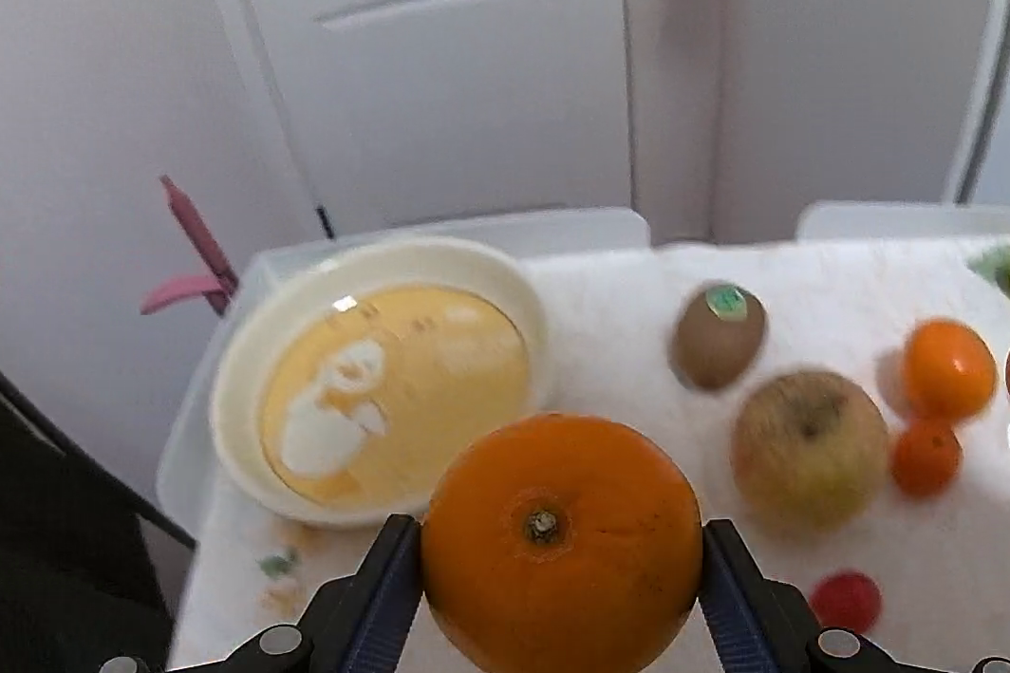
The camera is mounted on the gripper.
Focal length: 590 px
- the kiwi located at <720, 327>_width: 1.7 inches
